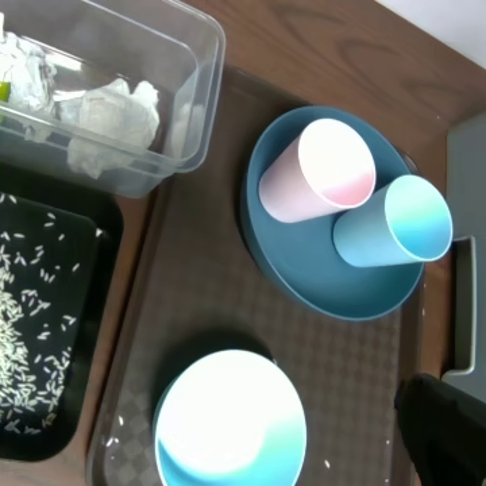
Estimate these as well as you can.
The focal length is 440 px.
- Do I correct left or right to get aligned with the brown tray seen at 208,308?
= right
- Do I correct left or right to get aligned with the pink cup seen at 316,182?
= right
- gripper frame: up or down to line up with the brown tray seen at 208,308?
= down
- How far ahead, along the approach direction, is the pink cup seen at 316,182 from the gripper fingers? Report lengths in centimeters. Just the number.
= 27.0
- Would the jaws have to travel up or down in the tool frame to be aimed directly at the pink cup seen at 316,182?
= down
